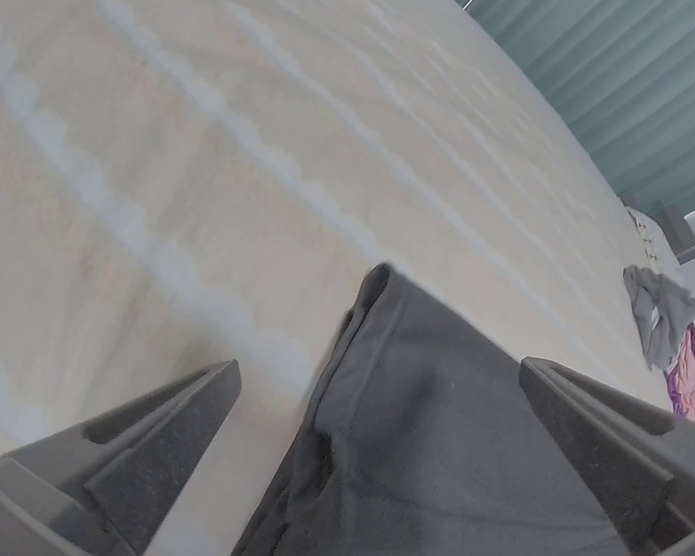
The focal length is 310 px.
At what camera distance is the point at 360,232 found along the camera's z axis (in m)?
0.170

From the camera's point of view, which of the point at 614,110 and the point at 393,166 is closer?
the point at 393,166

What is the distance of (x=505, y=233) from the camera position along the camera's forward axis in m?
0.263

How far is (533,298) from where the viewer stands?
25.0 cm

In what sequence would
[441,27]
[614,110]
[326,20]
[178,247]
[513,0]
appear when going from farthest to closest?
[614,110] > [513,0] > [441,27] > [326,20] > [178,247]

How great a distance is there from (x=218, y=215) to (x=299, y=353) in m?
0.069

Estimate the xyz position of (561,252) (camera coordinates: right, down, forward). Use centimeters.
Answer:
(26.9, -2.3, 33.0)

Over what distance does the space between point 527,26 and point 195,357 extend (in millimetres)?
1682

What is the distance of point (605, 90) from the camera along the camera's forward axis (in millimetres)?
980

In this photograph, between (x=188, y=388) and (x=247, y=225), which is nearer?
(x=188, y=388)

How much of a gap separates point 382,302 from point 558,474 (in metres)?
0.201

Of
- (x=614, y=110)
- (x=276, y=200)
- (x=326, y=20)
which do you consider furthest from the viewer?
(x=614, y=110)

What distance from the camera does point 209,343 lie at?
0.112 meters

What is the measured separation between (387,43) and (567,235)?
357 millimetres

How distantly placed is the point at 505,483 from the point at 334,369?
13.5 cm

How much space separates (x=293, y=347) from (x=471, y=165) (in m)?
0.250

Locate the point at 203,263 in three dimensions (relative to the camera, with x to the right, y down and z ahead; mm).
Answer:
(-58, -5, 120)

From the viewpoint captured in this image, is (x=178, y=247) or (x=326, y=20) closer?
(x=178, y=247)

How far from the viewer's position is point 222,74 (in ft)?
0.493

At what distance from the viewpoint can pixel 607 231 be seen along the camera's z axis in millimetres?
567

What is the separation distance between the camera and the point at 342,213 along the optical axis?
168 mm

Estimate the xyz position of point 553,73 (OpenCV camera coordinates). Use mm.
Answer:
(989, -954, 1049)

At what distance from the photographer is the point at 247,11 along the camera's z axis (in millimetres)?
178
